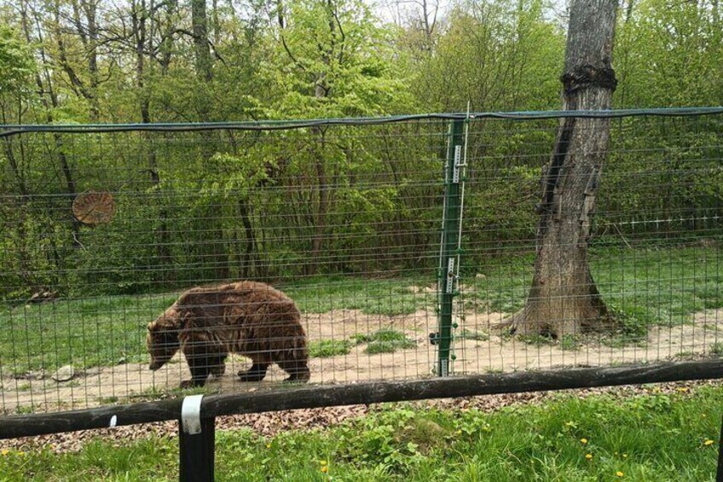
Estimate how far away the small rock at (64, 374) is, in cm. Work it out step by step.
Edge pixels: (53, 379), (74, 368)
Actual span ≈ 28.6 cm
Span in pixels = √((74 − 53)² + (379 − 368)²) = 24 px
Focal length ≈ 510 px
Depth = focal length × actual span / span in pixels = 510 × 28.6 / 24 = 607.8 cm
